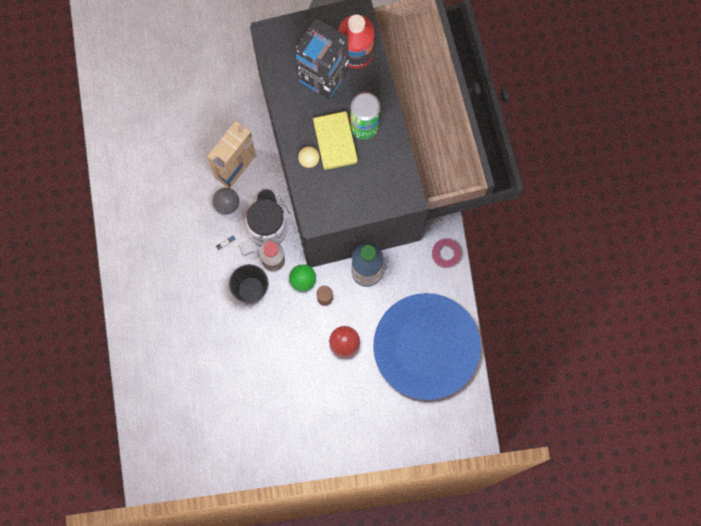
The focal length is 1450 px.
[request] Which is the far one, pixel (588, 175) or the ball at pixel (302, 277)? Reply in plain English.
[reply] When pixel (588, 175) and the ball at pixel (302, 277) are compared by camera distance, the farther is pixel (588, 175).
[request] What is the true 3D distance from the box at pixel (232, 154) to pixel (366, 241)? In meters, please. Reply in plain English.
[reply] The vector from the box at pixel (232, 154) to pixel (366, 241) has a length of 0.32 m.
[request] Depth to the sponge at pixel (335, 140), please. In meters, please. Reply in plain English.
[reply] The sponge at pixel (335, 140) sits 2.73 m from the camera.
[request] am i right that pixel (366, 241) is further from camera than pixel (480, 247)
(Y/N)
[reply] N
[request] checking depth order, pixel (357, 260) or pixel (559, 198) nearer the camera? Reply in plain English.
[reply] Weighing pixel (357, 260) against pixel (559, 198) for camera distance, the nearer is pixel (357, 260).
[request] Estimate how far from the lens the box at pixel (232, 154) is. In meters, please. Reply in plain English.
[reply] The box at pixel (232, 154) is at a depth of 2.87 m.
